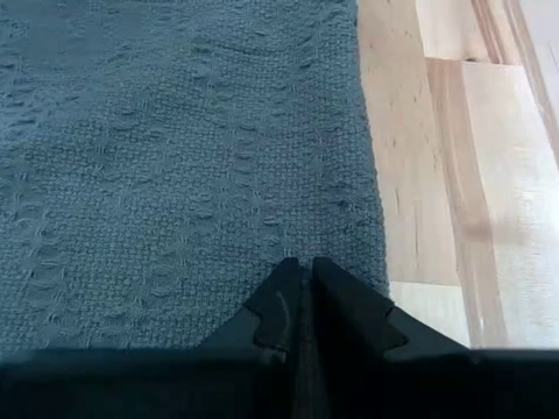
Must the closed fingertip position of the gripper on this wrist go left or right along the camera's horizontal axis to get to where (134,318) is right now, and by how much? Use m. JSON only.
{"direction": "left", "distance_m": 0.049}

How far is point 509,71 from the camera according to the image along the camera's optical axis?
166mm

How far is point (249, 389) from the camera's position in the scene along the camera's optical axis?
3.4 cm

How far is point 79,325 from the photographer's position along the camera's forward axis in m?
0.103

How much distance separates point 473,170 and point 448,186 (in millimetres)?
13

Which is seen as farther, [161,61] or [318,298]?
[161,61]

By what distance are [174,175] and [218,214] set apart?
0.071 ft

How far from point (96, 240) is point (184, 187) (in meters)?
0.031

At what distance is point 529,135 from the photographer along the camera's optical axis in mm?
149

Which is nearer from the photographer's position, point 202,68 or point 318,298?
point 318,298

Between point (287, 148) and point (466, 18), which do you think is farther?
point (466, 18)

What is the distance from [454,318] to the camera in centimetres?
11.3

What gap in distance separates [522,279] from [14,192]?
6.54 inches

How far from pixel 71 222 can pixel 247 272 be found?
0.189ft

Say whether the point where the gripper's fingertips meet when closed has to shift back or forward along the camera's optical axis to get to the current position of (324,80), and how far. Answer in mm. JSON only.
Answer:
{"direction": "forward", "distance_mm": 36}

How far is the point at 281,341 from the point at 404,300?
66mm

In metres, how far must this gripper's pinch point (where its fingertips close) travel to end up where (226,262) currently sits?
0.025

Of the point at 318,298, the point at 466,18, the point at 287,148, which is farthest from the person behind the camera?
the point at 466,18

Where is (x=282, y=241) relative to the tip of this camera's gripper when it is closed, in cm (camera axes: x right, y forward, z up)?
(-0.8, 0.4, 1.0)

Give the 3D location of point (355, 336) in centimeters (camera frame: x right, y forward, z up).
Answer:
(1.4, 6.7, -2.3)

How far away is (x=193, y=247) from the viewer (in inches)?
4.45

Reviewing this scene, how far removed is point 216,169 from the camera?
0.414ft

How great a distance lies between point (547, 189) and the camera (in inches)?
5.41

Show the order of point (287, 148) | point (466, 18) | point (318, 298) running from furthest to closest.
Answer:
point (466, 18)
point (287, 148)
point (318, 298)

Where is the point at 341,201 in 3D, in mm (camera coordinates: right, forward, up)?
(20, 120, 2)

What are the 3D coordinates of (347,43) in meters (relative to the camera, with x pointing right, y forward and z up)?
(0.028, 0.156, 0.068)

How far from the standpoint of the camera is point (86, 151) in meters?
0.128
